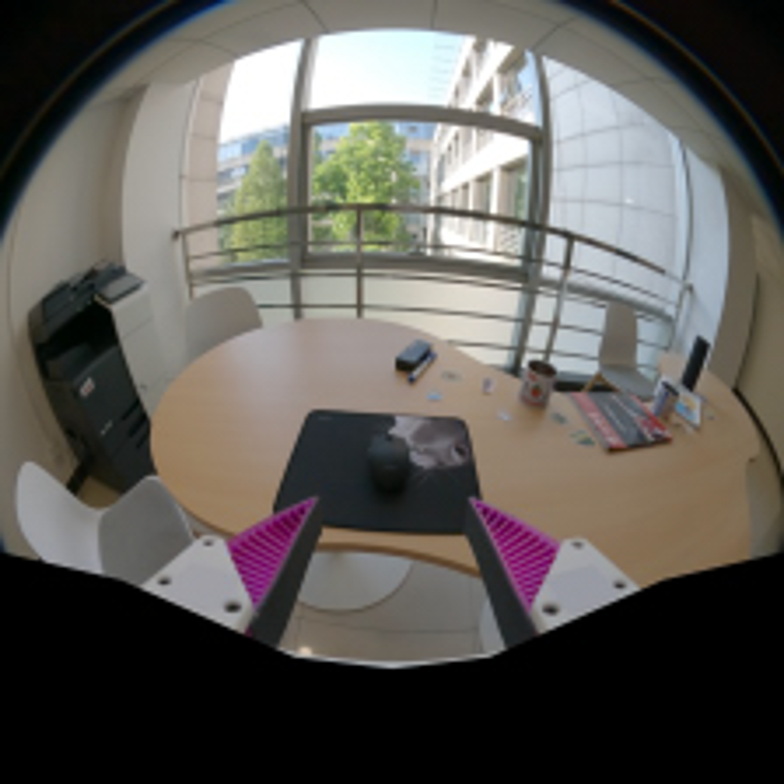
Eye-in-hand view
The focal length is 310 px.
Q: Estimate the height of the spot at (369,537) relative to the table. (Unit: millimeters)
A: 0 mm.
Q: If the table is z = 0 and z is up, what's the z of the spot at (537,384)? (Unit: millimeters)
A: 60 mm.
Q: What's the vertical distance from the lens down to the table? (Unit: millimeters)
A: 365 mm.
